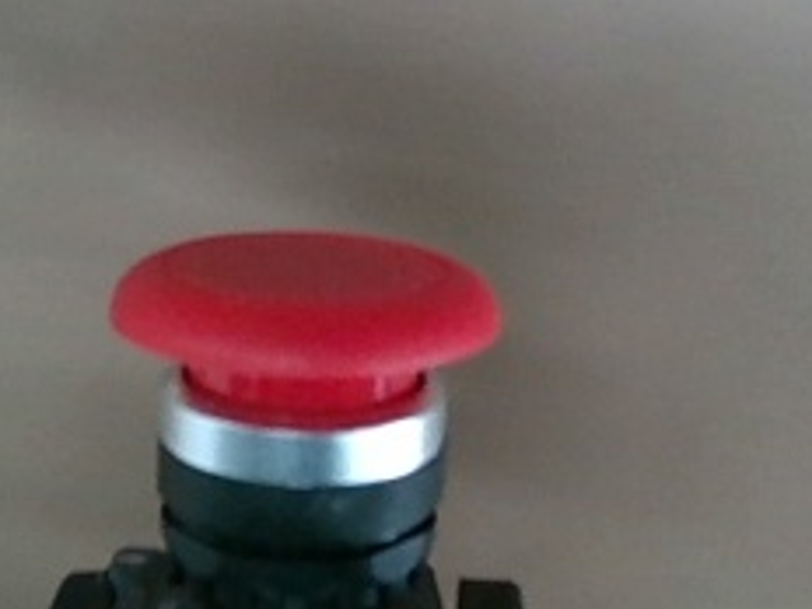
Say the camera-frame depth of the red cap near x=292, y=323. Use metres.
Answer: 0.136 m
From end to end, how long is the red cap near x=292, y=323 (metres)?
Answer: 0.040 m
